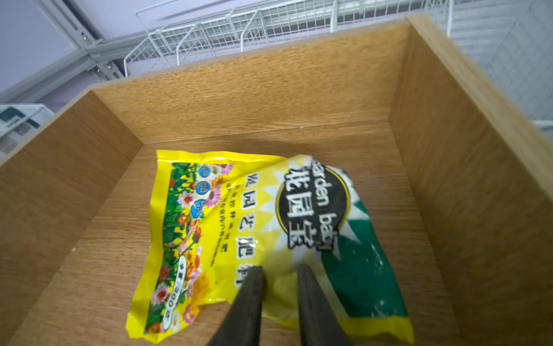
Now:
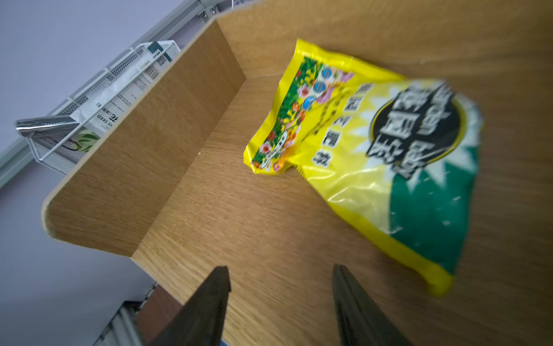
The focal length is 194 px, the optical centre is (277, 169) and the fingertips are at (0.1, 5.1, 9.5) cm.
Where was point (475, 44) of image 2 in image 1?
[332, 115]
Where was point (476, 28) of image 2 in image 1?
[329, 104]
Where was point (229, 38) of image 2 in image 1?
[113, 108]
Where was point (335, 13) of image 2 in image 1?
[220, 91]
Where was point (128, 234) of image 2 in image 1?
out of view
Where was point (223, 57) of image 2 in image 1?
[106, 127]
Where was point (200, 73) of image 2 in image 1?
[69, 151]
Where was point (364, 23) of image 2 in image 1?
[247, 99]
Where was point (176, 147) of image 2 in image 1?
[30, 254]
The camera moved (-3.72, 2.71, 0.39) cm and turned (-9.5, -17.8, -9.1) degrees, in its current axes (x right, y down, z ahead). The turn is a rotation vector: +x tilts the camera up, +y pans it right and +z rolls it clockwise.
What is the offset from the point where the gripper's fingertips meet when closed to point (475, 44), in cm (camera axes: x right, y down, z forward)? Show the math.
Match in image 1: (332, 115)
Lens distortion: small
With the camera's turn undone = (332, 115) rotated by (9.5, 17.8, 9.1) degrees = (426, 83)
Disparity in x = 426 - 475 = -49 px
Pixels from centre = 426 - 277 = 149 px
Depth = (focal length * move right - pixels from centre * move ahead) / disparity = (194 * (-3.72) - 149 * 0.39) / (-49) = (-721.68 - 58.11) / (-49) = -779.79 / (-49) = 15.9 cm
Right of the camera ~ 16.4 cm
Down from the camera ~ -9.6 cm
From the fingertips = (right, down, depth) - fingertips = (16.4, -9.6, 15.9) - (0.1, 5.1, 9.5) = (16.3, -14.7, 6.4) cm
Would closing now pinch that exact spot? no
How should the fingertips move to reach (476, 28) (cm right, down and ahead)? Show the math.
Match in image 1: (329, 104)
Lens distortion: small
With the camera's turn undone = (329, 104) rotated by (9.5, 17.8, 9.1) degrees = (425, 68)
Disparity in x = 425 - 476 = -51 px
Pixels from centre = 425 - 277 = 148 px
Depth = (focal length * move right - pixels from centre * move ahead) / disparity = (194 * (-3.72) - 148 * 0.39) / (-51) = (-721.68 - 57.72) / (-51) = -779.4 / (-51) = 15.3 cm
Right of the camera ~ 15.8 cm
Down from the camera ~ -10.4 cm
From the fingertips = (right, down, depth) - fingertips = (15.8, -10.4, 15.3) - (0.1, 5.1, 9.5) = (15.7, -15.5, 5.8) cm
Would closing now pinch that exact spot? no
